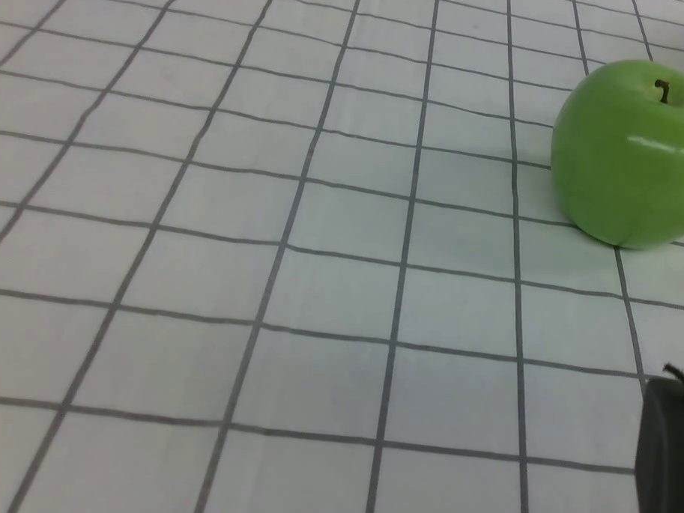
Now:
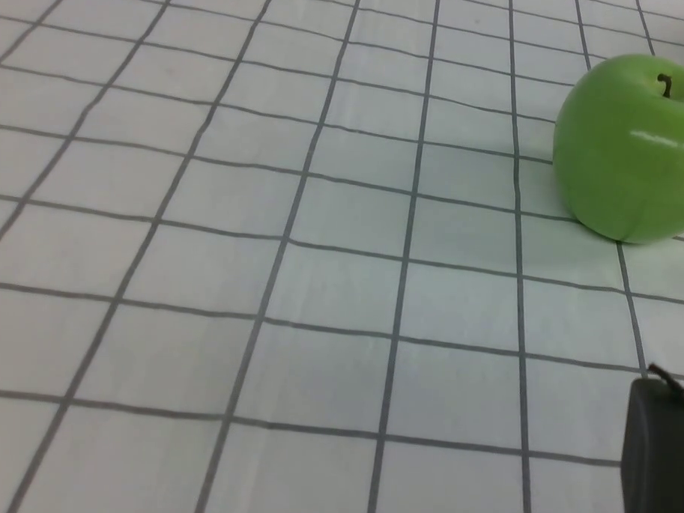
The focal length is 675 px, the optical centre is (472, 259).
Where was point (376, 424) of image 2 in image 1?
[374, 430]
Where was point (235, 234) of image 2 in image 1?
[233, 240]
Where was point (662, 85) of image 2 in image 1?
[660, 90]
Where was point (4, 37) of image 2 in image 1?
[2, 43]
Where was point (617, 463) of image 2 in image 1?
[616, 468]
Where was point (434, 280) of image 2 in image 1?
[432, 285]
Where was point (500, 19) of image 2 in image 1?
[498, 24]
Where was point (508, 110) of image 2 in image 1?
[506, 115]
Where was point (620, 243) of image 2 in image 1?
[618, 248]
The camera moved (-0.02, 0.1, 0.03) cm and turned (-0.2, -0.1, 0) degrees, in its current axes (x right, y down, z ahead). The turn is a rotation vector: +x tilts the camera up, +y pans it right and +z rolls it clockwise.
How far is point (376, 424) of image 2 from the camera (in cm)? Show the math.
Same point in image 1: (374, 430)
Lens distortion: small
Corrected for the turn = (374, 430) rotated by (0.2, 0.1, 0) degrees = (375, 427)
Disparity in y = 427 − 424 = 3 px, too small to triangulate
Depth by eye ≈ 22.0 cm
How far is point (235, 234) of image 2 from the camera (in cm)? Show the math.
Same point in image 1: (233, 240)
Lens distortion: small
Corrected for the turn = (233, 240) rotated by (0.2, 0.1, 0) degrees = (234, 238)
Disparity in y = 238 − 234 = 4 px, too small to triangulate
Depth by eye ≈ 26.4 cm
